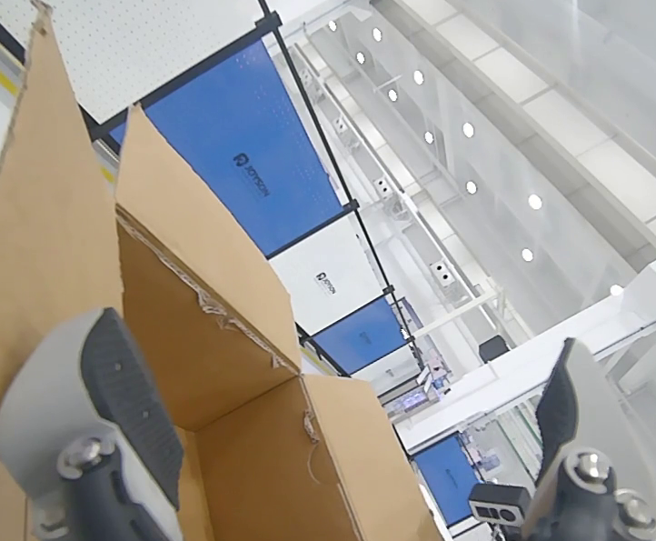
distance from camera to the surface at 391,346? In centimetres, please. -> approximately 504.7 cm
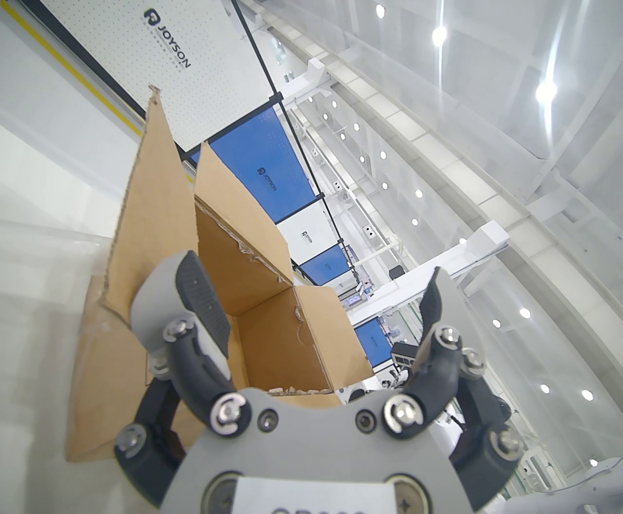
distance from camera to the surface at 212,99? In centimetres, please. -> approximately 190.1 cm
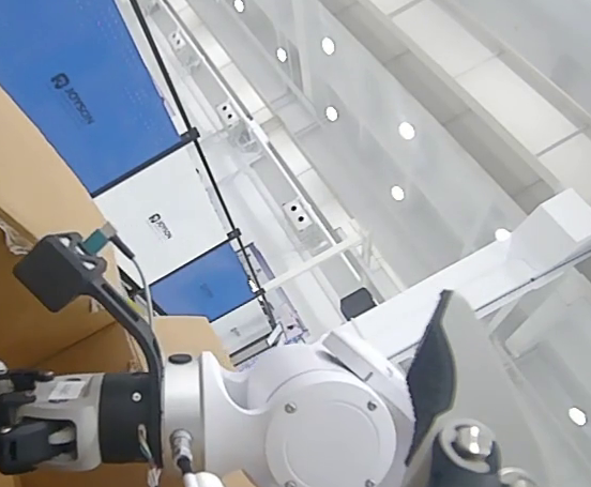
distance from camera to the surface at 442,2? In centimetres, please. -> approximately 726.2 cm
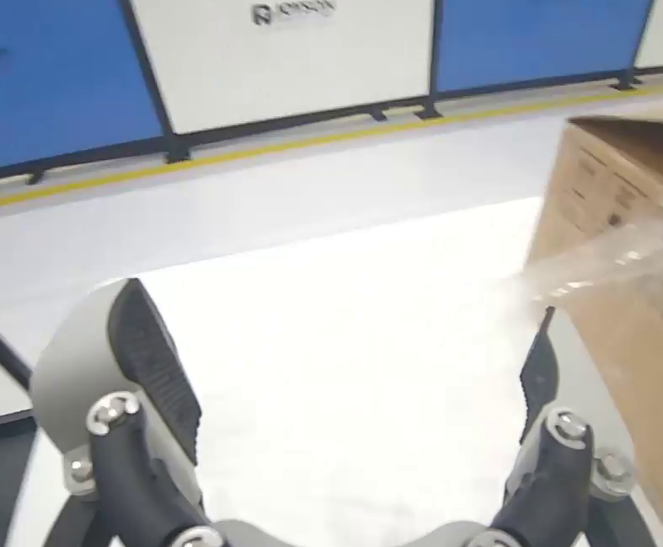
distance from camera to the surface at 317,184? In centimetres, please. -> approximately 194.0 cm
